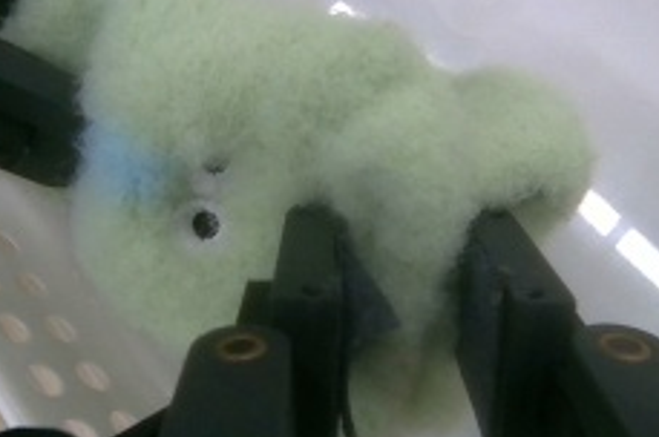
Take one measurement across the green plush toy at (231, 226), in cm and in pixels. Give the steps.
True size ≈ 5.9 cm
Opposite edges: (173, 342), (337, 19)
Size in the image = sqrt((337 - 173)^2 + (342 - 19)^2) = 362 px
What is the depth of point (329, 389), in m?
0.072
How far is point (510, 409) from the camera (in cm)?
7.3
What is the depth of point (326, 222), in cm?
8.9
